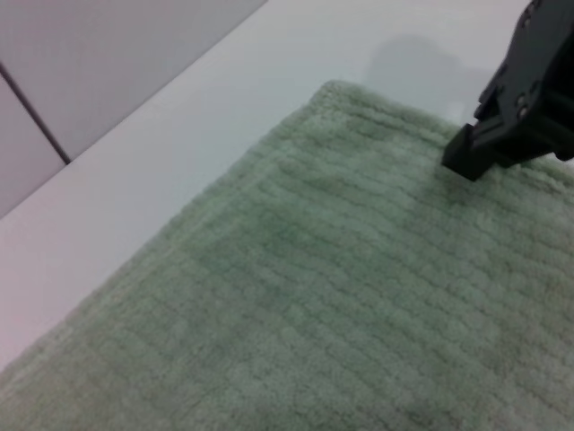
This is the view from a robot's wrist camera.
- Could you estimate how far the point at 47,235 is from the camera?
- approx. 32.0 centimeters
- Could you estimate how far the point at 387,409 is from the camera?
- approx. 21.8 centimeters
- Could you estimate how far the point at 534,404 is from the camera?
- approx. 21.0 centimeters
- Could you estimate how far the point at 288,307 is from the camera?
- approx. 25.5 centimeters
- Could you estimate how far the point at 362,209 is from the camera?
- approx. 28.4 centimeters
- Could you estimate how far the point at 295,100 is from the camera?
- approx. 35.4 centimeters
